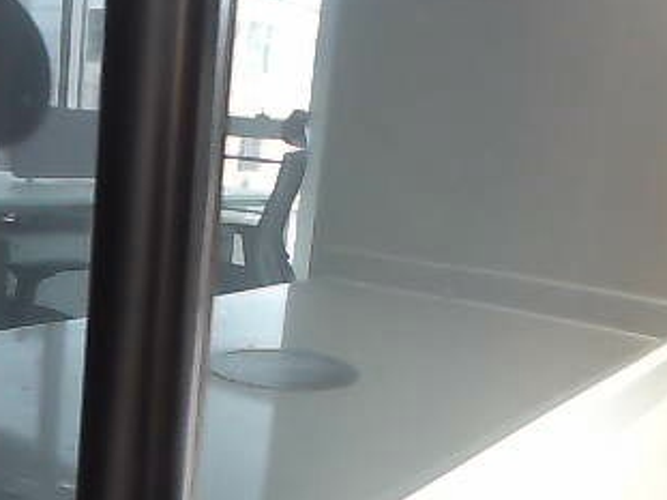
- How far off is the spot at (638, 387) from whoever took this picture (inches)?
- 35.3 in
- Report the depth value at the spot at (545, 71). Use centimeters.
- 61.4 cm
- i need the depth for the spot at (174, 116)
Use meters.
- 0.176 m
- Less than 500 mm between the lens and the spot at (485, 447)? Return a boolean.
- False
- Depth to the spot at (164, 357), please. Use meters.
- 0.178 m
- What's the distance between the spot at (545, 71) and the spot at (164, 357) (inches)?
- 18.9 in
